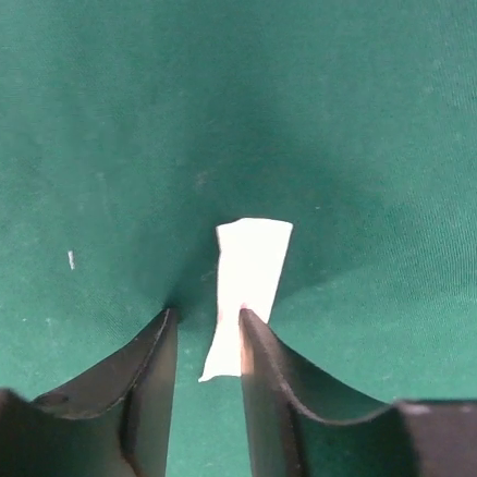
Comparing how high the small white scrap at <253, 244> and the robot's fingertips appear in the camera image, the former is higher.
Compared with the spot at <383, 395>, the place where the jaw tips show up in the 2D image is higher.
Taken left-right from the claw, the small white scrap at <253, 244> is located 1.5 centimeters right.
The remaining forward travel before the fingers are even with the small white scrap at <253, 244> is 1.0 centimeters.
